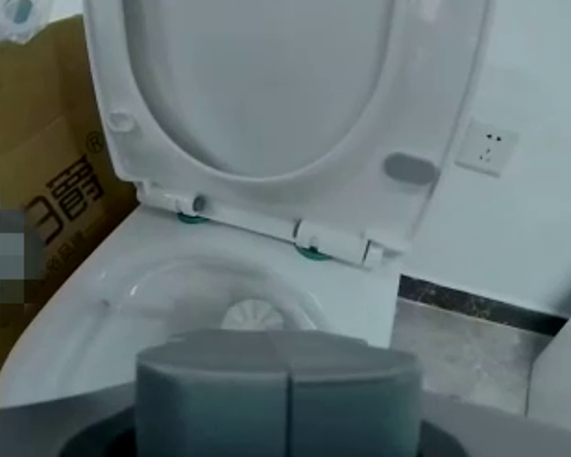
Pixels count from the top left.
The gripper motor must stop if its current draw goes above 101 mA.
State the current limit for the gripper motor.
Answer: The current limit for the gripper motor is 101 mA.
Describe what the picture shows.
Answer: A gripper is held over a white toilet with its lid raised, with a cardboard box on the left and a wall outlet on the right.
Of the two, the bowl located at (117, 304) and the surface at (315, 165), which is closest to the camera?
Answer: the surface at (315, 165)
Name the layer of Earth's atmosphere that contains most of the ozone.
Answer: Most of the ozone is in the stratosphere.
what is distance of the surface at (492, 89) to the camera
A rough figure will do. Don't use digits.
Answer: thirty-five centimetres
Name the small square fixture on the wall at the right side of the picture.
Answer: a white electrical outlet
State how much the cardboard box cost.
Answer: I can't tell what the cardboard box cost from a photo.
